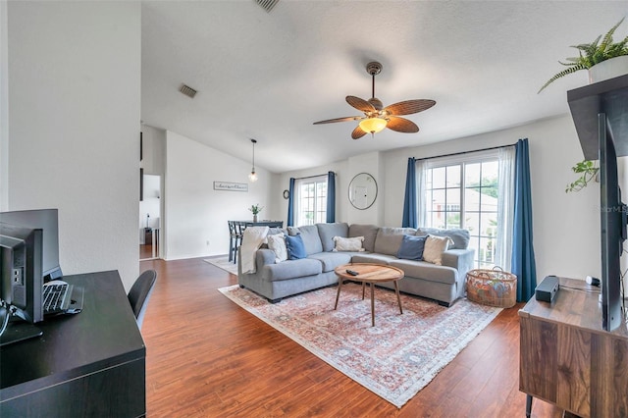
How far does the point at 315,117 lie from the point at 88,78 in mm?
2825

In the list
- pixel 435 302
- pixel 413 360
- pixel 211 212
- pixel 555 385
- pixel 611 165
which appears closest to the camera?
pixel 611 165

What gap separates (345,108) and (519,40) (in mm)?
2015

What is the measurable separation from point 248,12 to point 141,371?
281 centimetres

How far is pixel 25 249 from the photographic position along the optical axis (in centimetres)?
77

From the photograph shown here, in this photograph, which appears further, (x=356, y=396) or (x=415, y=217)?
(x=415, y=217)

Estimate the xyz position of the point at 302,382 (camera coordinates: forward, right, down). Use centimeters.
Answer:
(183, -8, 124)

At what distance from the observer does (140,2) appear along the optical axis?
7.48 feet

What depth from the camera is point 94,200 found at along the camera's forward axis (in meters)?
2.01

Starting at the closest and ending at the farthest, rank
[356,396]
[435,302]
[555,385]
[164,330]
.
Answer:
[555,385] < [356,396] < [164,330] < [435,302]

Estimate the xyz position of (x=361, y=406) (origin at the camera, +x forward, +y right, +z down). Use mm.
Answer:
(1607, 298, 1237)

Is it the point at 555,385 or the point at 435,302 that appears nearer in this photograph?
the point at 555,385

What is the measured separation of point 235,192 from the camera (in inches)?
283

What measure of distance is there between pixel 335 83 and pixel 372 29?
958 millimetres

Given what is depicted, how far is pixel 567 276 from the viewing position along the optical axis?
3209mm

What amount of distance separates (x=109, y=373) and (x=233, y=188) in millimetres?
6661

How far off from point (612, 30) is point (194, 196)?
6829mm

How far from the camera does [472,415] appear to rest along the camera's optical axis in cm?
155

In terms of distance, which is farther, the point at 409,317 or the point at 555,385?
the point at 409,317

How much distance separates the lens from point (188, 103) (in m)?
4.43

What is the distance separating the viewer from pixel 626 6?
180 cm

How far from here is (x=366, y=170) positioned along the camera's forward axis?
5.30 m

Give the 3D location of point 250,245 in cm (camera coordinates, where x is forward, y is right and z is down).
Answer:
(374, -92, 54)
